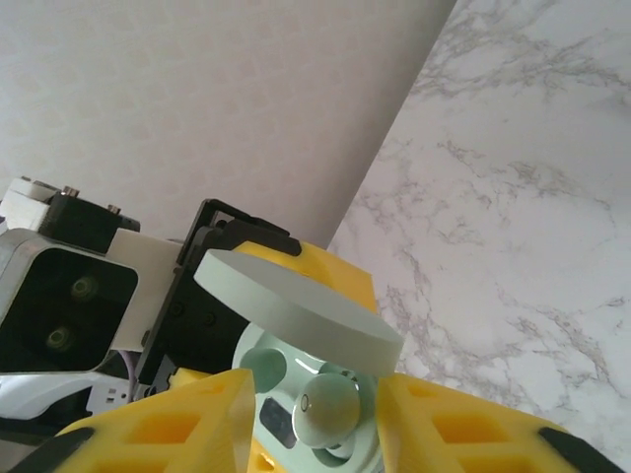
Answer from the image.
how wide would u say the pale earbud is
Best guess: 1.7 centimetres.

